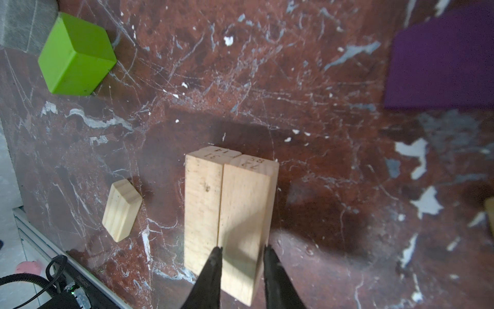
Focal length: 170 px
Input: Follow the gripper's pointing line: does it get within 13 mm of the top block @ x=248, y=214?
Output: no
